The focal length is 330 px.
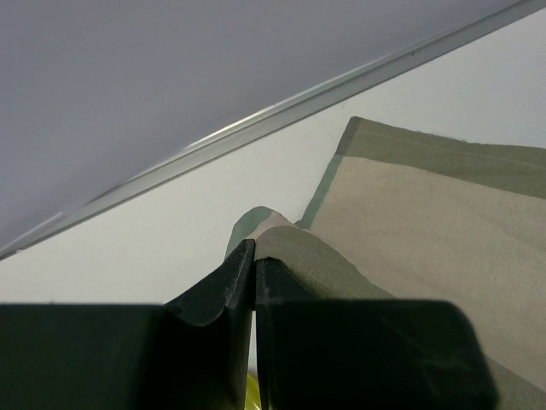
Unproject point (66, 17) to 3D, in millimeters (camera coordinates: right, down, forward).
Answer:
(-183, -174, 298)

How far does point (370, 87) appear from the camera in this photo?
1.441 ft

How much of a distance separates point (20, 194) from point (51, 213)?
5.4cm

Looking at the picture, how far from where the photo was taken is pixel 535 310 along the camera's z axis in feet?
0.92

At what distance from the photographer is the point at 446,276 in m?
0.31

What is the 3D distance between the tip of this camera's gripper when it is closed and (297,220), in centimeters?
23.1

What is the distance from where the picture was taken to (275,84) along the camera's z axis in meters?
0.44

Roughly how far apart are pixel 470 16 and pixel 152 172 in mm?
493

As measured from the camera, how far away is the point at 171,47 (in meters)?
0.35

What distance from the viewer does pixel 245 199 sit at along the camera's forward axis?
0.41 m

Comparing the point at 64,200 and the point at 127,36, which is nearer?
the point at 127,36

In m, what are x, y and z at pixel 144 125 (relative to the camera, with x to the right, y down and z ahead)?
(-0.159, -0.108, 0.424)

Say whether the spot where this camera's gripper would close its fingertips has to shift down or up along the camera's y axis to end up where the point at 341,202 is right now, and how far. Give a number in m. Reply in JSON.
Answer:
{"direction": "up", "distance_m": 0.025}

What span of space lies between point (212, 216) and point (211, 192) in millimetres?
35

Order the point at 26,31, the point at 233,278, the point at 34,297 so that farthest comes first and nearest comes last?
the point at 34,297 > the point at 26,31 > the point at 233,278

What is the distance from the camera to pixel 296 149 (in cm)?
42.4

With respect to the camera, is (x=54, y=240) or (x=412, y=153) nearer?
(x=412, y=153)

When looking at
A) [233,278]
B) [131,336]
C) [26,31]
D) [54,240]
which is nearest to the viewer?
[131,336]

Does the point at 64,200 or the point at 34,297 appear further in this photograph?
the point at 64,200

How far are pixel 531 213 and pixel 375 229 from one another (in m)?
0.15

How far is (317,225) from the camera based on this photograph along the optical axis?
1.200 feet

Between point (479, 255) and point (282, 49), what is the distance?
31.2 cm

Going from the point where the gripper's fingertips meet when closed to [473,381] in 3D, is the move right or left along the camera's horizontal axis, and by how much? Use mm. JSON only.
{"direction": "right", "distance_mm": 25}

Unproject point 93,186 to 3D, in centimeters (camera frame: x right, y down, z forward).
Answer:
(-25.1, -3.4, 47.2)

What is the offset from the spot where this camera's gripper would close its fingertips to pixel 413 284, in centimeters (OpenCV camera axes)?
(14.1, 5.3, 16.3)

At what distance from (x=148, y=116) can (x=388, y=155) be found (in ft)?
0.97

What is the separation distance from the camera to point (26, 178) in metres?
0.42
